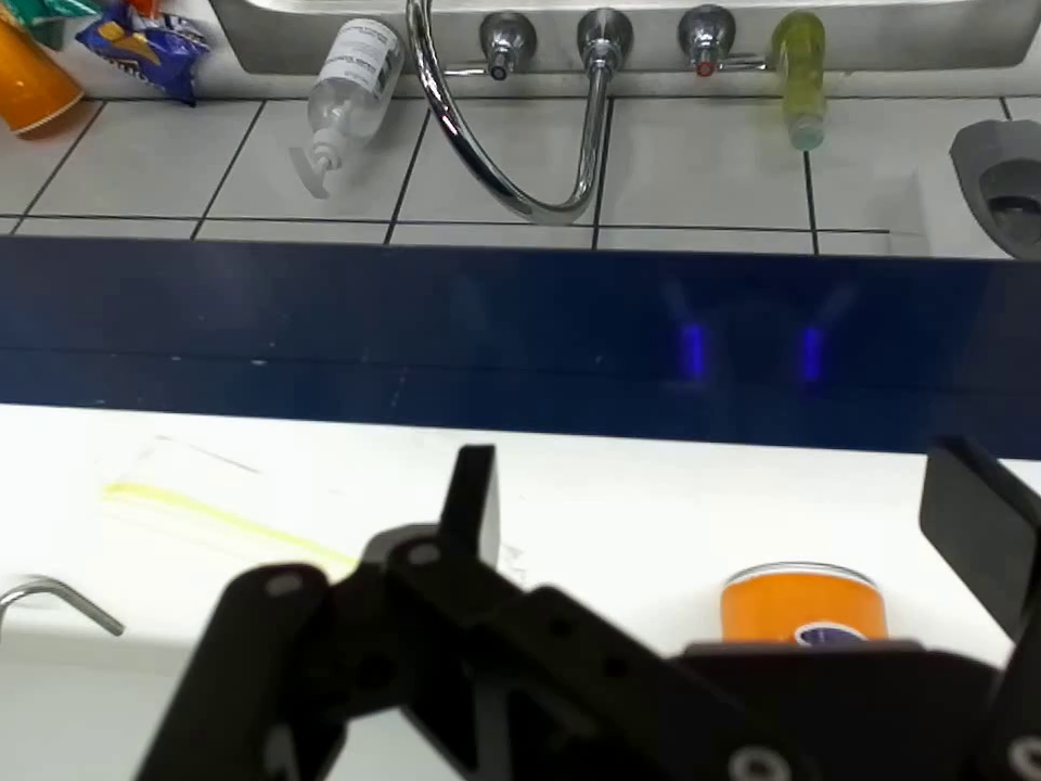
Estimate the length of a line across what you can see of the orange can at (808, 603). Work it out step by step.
Actual span ≈ 5.4 cm
Edges: (721, 603), (883, 603)
Apparent span = 883 - 721 = 162 px
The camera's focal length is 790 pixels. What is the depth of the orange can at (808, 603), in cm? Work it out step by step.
Distance = focal length · actual span / apparent span = 790 · 5.4 / 162 = 26.3 cm
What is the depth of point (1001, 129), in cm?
62.2
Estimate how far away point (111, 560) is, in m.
0.344
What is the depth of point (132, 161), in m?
0.883
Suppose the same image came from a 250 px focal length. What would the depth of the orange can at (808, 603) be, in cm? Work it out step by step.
Distance = focal length · actual span / apparent span = 250 · 5.4 / 162 = 8.3 cm
